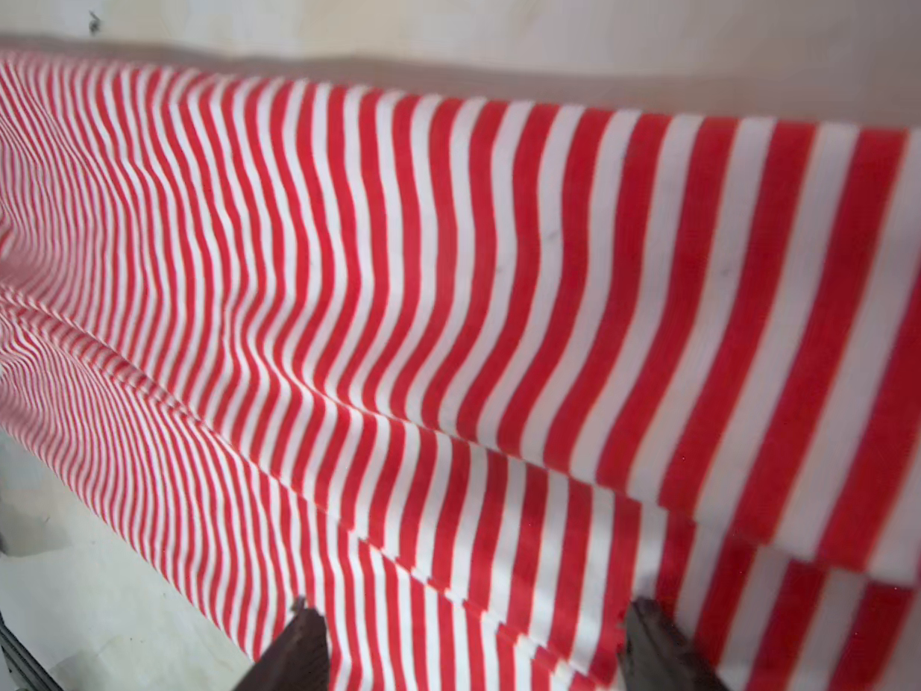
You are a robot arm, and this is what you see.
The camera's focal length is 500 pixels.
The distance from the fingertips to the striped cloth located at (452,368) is 5.0 centimetres.
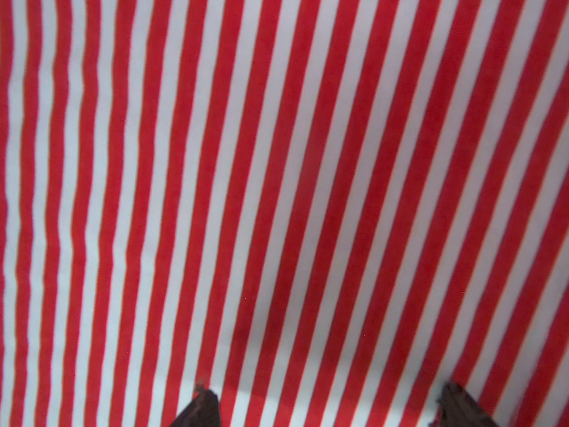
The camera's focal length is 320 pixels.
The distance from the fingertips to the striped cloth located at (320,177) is 6.3 centimetres.
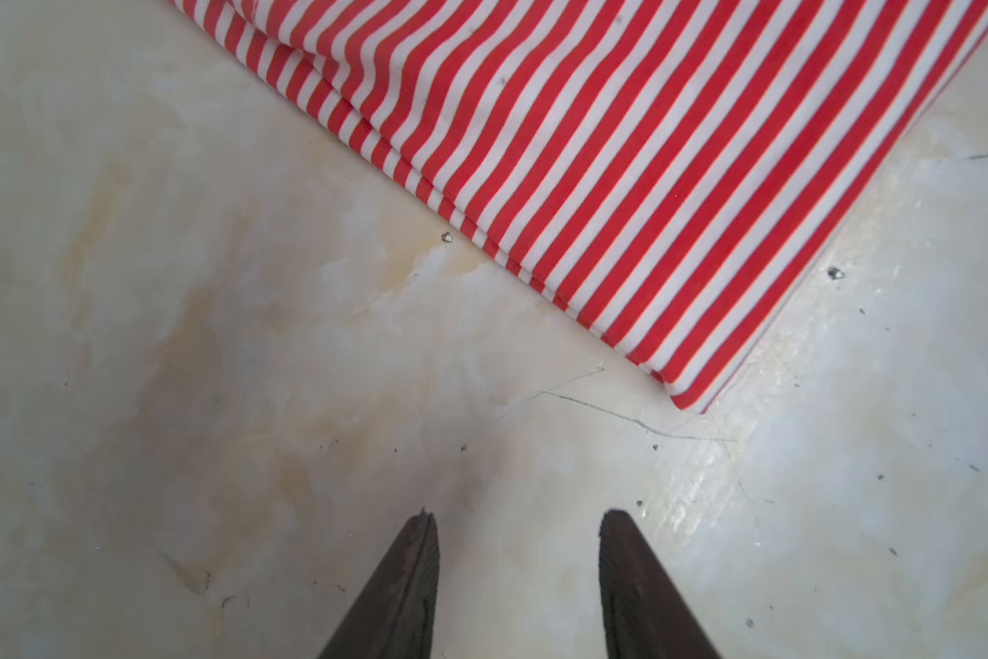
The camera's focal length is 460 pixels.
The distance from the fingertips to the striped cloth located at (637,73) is 12.8 centimetres.
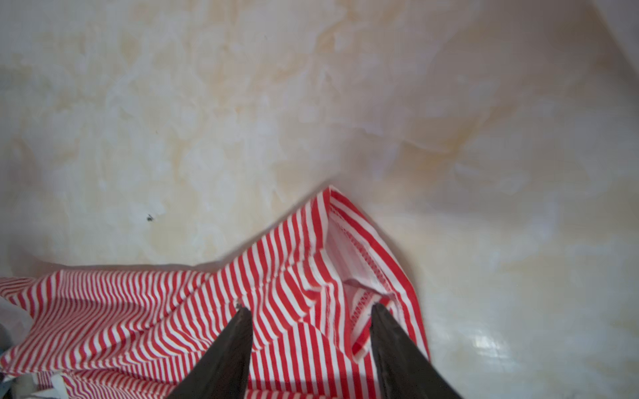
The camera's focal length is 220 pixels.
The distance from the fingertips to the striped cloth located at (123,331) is 25.7 centimetres.
